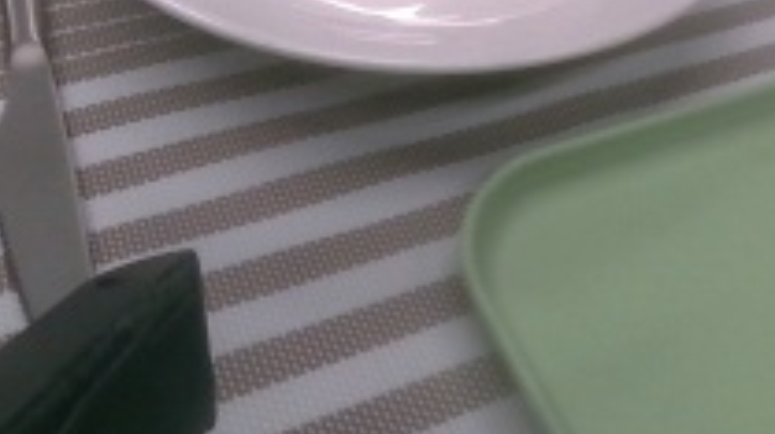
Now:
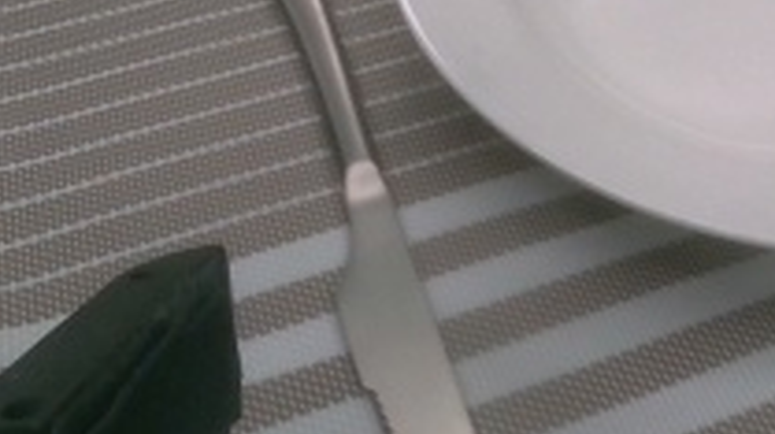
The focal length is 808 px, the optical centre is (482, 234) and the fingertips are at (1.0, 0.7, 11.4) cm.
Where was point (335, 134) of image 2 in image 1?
[11, 27]
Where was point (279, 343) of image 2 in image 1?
out of view
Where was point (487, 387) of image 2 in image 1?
[114, 216]
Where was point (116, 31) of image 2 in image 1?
out of view
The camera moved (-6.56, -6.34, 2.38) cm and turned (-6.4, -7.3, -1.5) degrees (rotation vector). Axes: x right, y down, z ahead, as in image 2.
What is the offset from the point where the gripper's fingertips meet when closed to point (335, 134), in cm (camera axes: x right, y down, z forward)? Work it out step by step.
In image 1: (11, 27)
Lens distortion: small
Corrected for the turn = (11, 27) rotated by (6.4, 7.3, 1.5) degrees = (133, -67)
Parallax in x = 133 - 335 = -202 px
Pixels from centre = 133 - 482 = -349 px
Depth = (focal length * move right - pixels from centre * move ahead) / parallax = (808 * (-6.56) - (-349) * 2.38) / (-202) = (-5300.48 - (-830.62)) / (-202) = -4469.86 / (-202) = 22.1 cm
Right of the camera = (x - centre x) * depth / focal length = (335 - 482) * 22.1 / 808 = -4.0 cm
Down from the camera = (y - centre y) * depth / focal length = (134 - 234) * 22.1 / 808 = -2.7 cm
From the fingertips = (right, down, depth) - fingertips = (-4.0, -2.7, 22.1) - (1.0, 0.7, 11.4) = (-5.0, -3.4, 10.7) cm
Between the fingers? no
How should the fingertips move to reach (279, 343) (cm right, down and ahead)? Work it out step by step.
In image 1: out of view, so can't triangulate
Estimated depth ~ 18.6 cm
Right of the camera = (x - centre x) * depth / focal length = (279 - 482) * 18.6 / 808 = -4.7 cm
Down from the camera = (y - centre y) * depth / focal length = (343 - 234) * 18.6 / 808 = 2.5 cm
From the fingertips = (right, down, depth) - fingertips = (-4.7, 2.5, 18.6) - (1.0, 0.7, 11.4) = (-5.7, 1.8, 7.2) cm
Between the fingers? no
